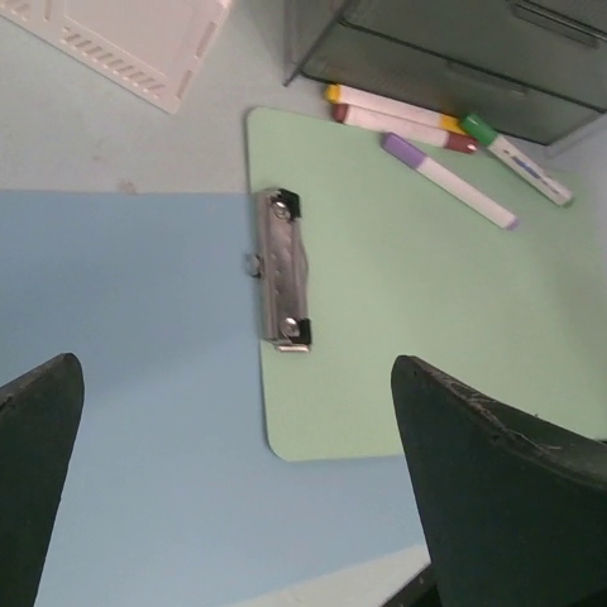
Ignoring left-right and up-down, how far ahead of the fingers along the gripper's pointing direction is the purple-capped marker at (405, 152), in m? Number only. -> 0.241
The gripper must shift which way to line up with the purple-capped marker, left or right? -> right
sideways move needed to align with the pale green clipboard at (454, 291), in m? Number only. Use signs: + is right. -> +0.151
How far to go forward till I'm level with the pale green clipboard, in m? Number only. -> 0.163
